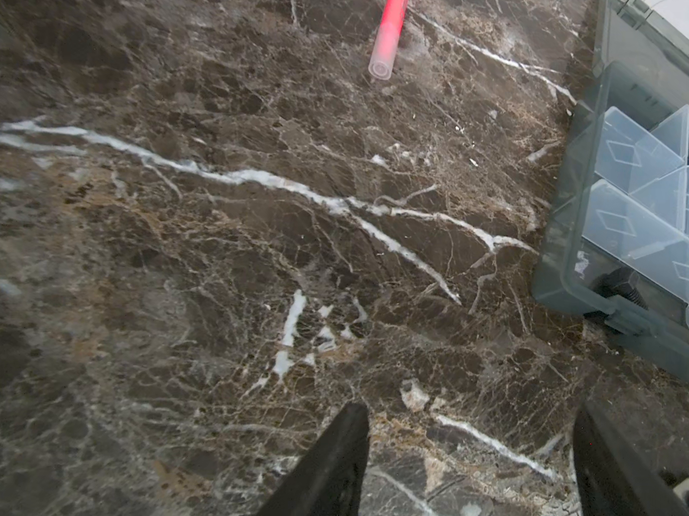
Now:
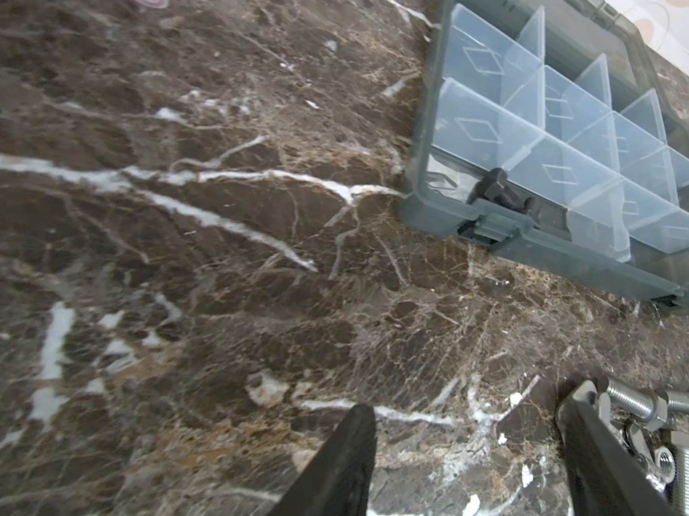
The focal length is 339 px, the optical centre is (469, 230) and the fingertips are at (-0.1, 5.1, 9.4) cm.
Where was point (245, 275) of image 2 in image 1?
[411, 296]
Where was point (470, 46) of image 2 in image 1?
[615, 140]
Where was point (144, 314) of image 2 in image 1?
[344, 311]
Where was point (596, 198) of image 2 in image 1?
out of view
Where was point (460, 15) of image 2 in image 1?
[612, 115]
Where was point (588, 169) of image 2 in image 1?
out of view
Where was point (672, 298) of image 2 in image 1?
out of view
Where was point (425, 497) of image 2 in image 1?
out of view
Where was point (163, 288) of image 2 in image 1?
[358, 294]
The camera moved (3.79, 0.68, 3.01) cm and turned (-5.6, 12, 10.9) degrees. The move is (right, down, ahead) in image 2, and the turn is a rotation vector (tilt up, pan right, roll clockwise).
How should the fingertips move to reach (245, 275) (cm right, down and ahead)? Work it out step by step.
Match in image 1: (411, 296)
Lens distortion: small
Corrected for the turn = (411, 296) rotated by (5.6, -12, -10.9) degrees = (347, 282)
Shift in x = 347 - 245 = 102 px
Pixels from centre = 347 - 469 = -122 px
Depth = (focal length * move right - pixels from centre * move ahead) / shift = (339 * 3.79 - (-122) * 3.01) / 102 = (1284.81 - (-367.22)) / 102 = 1652.03 / 102 = 16.2 cm
Right of the camera ≈ -10.7 cm
Down from the camera ≈ 2.0 cm
Offset = (right, down, depth) - fingertips = (-10.7, 2.0, 16.2) - (-0.1, 5.1, 9.4) = (-10.6, -3.1, 6.8) cm
Is that point where the fingertips would close? no
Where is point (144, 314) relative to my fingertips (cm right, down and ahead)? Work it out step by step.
Match in image 1: (344, 311)
Lens distortion: small
Corrected for the turn = (344, 311) rotated by (5.6, -12, -10.9) degrees = (276, 314)
Shift in x = 276 - 144 = 132 px
Pixels from centre = 276 - 469 = -193 px
Depth = (focal length * move right - pixels from centre * move ahead) / shift = (339 * 3.79 - (-193) * 3.01) / 132 = (1284.81 - (-580.93)) / 132 = 1865.74 / 132 = 14.1 cm
Right of the camera ≈ -13.6 cm
Down from the camera ≈ 3.3 cm
Offset = (right, down, depth) - fingertips = (-13.6, 3.3, 14.1) - (-0.1, 5.1, 9.4) = (-13.5, -1.8, 4.7) cm
Is that point where the fingertips would close? no
